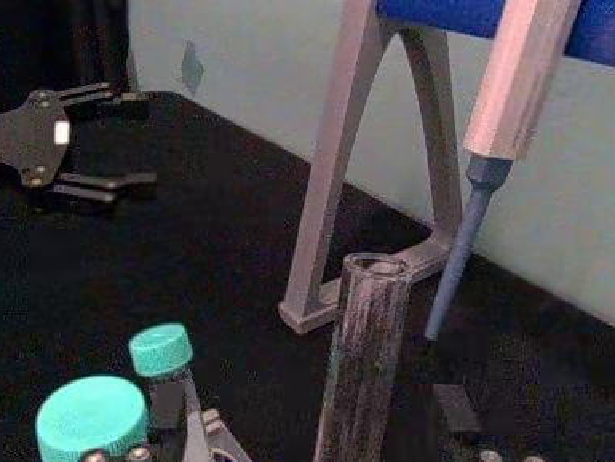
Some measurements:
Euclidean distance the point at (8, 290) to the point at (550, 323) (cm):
39.2
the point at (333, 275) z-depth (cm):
48.5
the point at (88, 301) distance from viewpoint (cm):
45.7
